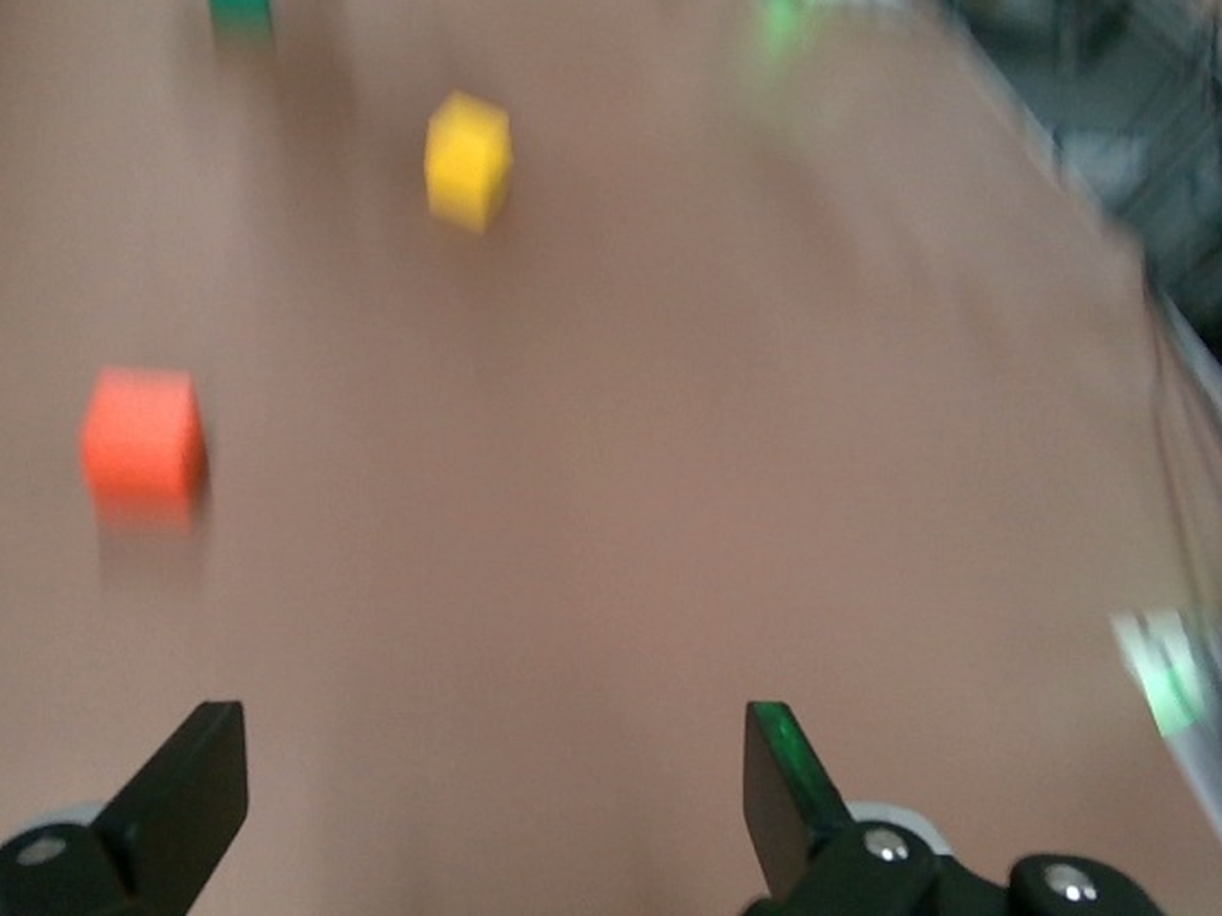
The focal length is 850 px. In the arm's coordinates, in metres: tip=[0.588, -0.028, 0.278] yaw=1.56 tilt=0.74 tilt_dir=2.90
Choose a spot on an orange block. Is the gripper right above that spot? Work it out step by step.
Orange block: at (143, 433)
Going straight down, the gripper lands at: (412, 891)
Gap right in the image: about -0.162 m
Gap up in the image: about 0.207 m
Image right, in the arm's axes = (cos(yaw), sin(yaw)) = (cos(1.56), sin(1.56)) = (0.011, 1.000)
Image up, in the arm's axes = (-sin(yaw), cos(yaw)) = (-1.000, 0.011)
Move = gap right * image right + gap up * image up = -0.162 * (0.011, 1.000) + 0.207 * (-1.000, 0.011) = (-0.209, -0.160) m
New position = tip + move = (0.588, -0.028) + (-0.209, -0.160) = (0.379, -0.188) m
Length of the move = sqrt((-0.209)^2 + (-0.160)^2) = 0.263 m
Lined up (within 0.02 m)? 0.263 >= 0.02, so no
